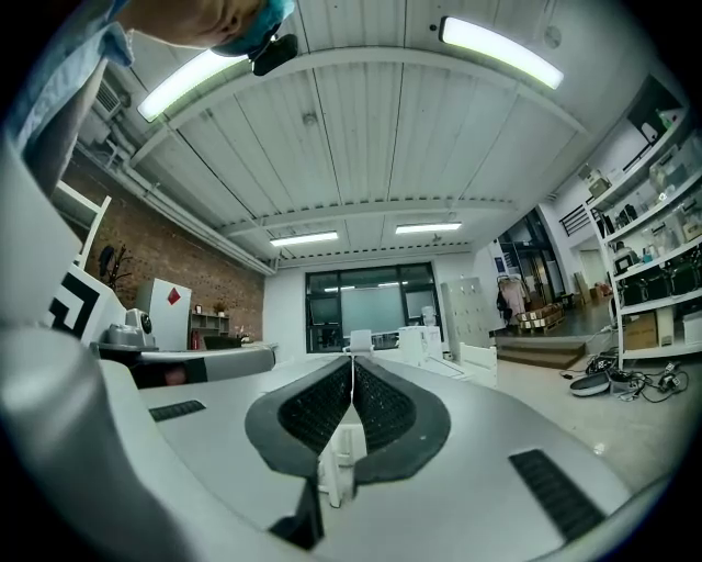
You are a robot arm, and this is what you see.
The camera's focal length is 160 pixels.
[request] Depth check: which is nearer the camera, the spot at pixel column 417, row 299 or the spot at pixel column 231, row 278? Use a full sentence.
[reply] Comparing the spot at pixel column 417, row 299 with the spot at pixel column 231, row 278, the nearer to the camera is the spot at pixel column 231, row 278.
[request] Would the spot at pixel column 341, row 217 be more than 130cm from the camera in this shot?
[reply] Yes.
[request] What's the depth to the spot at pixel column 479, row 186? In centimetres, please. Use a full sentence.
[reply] The estimated depth of the spot at pixel column 479, row 186 from the camera is 203cm.
